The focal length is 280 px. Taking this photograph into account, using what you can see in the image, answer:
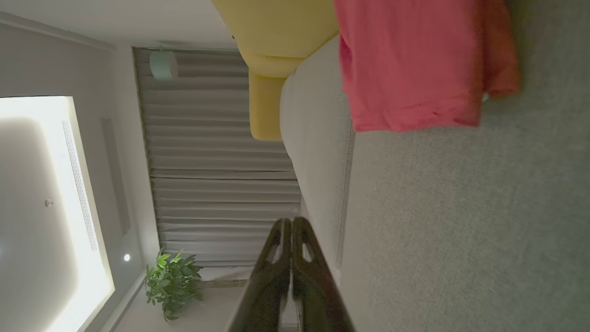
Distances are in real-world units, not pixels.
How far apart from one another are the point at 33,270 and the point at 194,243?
1.911 metres

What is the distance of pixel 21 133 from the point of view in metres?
2.214

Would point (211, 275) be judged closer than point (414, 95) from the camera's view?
No

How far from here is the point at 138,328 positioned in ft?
9.340

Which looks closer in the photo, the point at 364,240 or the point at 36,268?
the point at 364,240

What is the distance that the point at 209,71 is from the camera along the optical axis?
11.387 ft

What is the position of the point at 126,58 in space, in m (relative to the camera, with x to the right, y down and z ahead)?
(-1.917, -1.219, 3.327)

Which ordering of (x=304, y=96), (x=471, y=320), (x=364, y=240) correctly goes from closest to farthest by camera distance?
(x=471, y=320) < (x=364, y=240) < (x=304, y=96)

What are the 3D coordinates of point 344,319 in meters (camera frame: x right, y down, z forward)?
(0.011, 0.034, 0.060)

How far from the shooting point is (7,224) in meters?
2.051

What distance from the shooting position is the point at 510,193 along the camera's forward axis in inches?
5.21

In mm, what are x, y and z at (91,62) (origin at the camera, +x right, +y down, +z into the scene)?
(-2094, -1068, 2985)

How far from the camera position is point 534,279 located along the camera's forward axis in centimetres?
11.6

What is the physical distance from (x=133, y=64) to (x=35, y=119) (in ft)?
4.211

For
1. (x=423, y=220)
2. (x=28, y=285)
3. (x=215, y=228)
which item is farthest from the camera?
(x=215, y=228)

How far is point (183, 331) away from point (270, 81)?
8.996 ft

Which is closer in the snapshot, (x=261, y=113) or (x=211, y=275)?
(x=261, y=113)

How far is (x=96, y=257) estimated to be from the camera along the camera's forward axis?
2.996m

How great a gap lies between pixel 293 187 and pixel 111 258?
2419 mm

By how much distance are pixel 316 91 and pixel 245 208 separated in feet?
10.868

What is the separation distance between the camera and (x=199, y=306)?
10.638ft

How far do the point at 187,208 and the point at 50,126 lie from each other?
1.765 m

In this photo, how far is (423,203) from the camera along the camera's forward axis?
198mm
